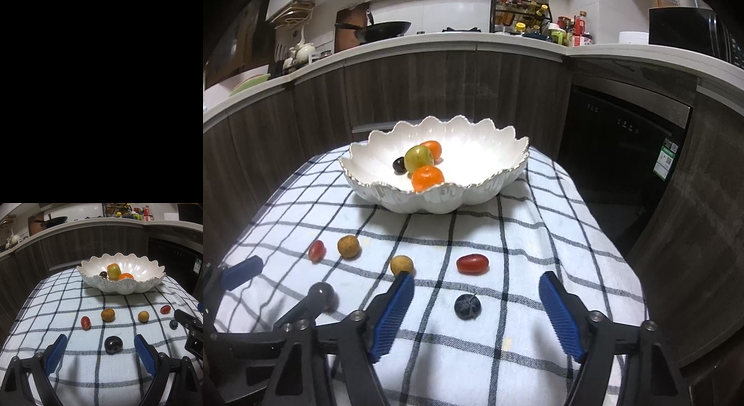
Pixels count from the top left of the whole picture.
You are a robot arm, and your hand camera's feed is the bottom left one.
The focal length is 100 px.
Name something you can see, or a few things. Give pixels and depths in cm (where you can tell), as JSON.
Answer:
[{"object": "checked cloth", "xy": [64, 302], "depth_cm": 25.1}, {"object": "white counter", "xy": [85, 223]}, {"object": "black appliance", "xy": [175, 265], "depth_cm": 47.8}, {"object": "white scalloped bowl", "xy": [121, 287], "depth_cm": 19.9}, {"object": "dark grape", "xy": [113, 344], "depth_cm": 13.0}]

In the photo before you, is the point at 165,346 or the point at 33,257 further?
the point at 33,257

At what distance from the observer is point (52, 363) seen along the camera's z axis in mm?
64

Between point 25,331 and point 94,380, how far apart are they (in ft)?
0.65

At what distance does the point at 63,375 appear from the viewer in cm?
10.9

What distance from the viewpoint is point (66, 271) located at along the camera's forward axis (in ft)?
1.48

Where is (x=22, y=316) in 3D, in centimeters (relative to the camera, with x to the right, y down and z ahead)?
(-24.2, 3.3, 21.9)

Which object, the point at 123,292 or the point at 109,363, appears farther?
the point at 123,292

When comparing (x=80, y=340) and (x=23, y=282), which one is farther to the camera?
(x=23, y=282)

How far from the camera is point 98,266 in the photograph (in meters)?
0.37

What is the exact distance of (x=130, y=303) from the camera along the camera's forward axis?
0.755 ft

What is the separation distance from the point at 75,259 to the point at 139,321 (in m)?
0.83

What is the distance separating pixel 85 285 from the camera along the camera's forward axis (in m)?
0.32

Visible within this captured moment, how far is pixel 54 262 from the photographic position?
77.5 cm

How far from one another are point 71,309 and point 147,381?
0.22 meters

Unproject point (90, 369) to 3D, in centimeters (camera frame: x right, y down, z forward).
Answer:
(-1.6, 9.6, 11.9)

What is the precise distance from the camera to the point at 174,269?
50.3cm

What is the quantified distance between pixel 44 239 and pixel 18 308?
71.8 centimetres
